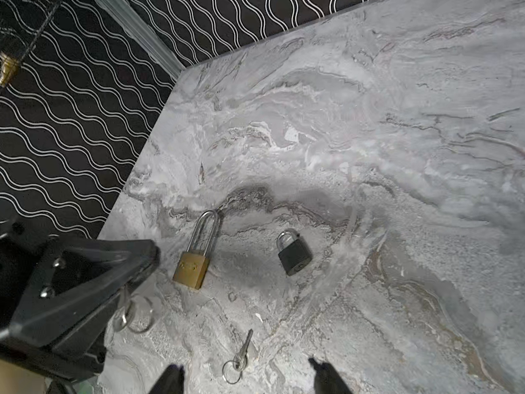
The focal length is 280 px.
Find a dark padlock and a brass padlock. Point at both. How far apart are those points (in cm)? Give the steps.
Dark padlock: pixel (294, 252), depth: about 32.8 cm
Brass padlock: pixel (192, 264), depth: about 41.7 cm
Offset across the image: about 13.7 cm
Depth offset = 41.7 - 32.8 = 8.9 cm
Total distance = sqrt(offset across the image^2 + depth offset^2) = sqrt(13.7^2 + 8.9^2) = 16.3 cm
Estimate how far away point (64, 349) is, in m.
0.172
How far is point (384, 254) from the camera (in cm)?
27.7
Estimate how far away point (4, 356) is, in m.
0.161
